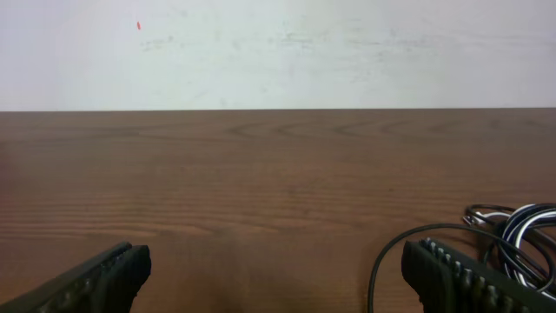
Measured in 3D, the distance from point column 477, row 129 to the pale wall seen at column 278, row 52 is 16.4 inches.
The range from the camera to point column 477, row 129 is 21.5 inches.
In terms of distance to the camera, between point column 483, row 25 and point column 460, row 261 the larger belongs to point column 483, row 25.
